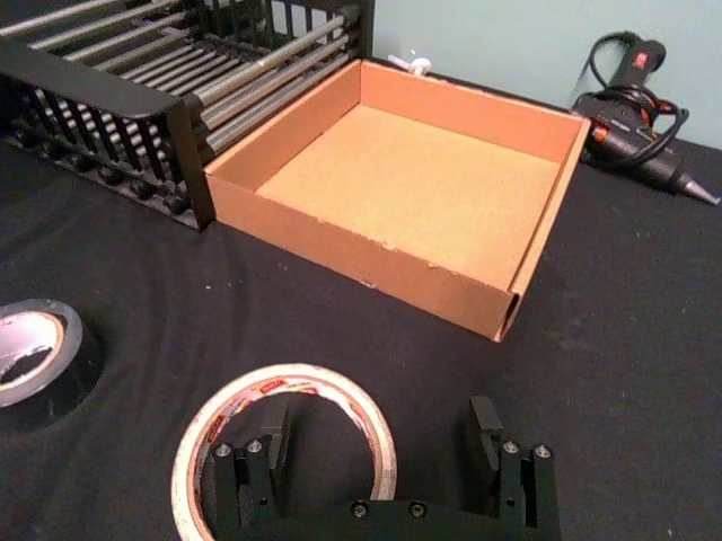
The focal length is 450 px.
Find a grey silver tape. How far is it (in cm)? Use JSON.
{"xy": [51, 366], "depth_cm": 19.5}
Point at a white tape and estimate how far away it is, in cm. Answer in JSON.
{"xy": [282, 378], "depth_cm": 21.5}
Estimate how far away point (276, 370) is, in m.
0.216
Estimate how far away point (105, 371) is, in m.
0.221
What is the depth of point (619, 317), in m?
0.251
